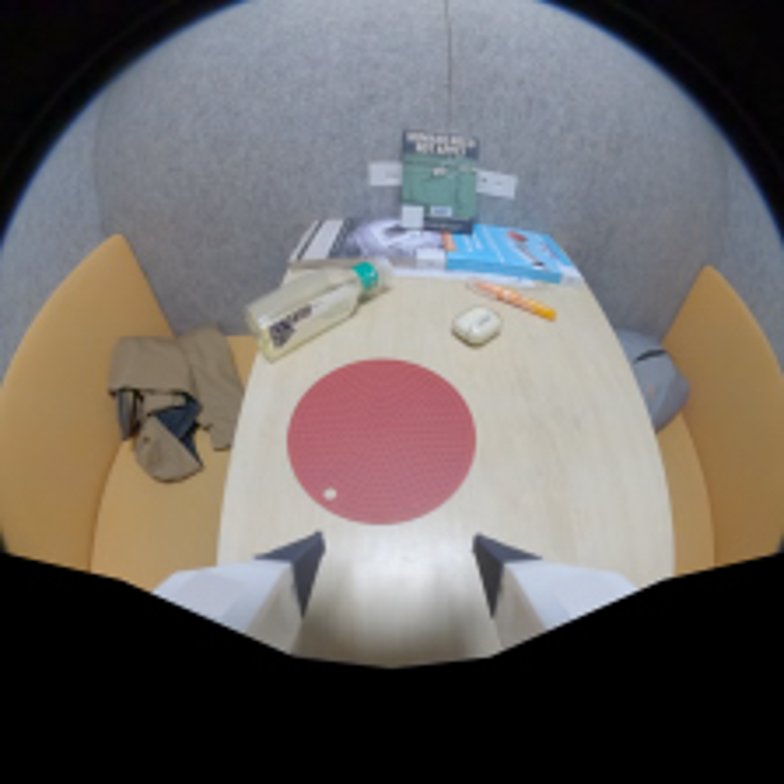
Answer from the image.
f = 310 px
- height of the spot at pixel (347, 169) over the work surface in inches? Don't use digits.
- Six inches.
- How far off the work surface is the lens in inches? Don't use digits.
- Nine inches.
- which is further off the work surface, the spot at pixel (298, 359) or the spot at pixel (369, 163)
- The spot at pixel (369, 163).
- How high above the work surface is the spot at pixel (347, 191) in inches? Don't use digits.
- Four inches.
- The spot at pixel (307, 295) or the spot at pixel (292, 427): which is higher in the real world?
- The spot at pixel (307, 295).
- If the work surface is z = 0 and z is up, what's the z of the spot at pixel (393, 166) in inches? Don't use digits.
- Six inches.
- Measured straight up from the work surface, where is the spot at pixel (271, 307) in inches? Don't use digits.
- Two inches.
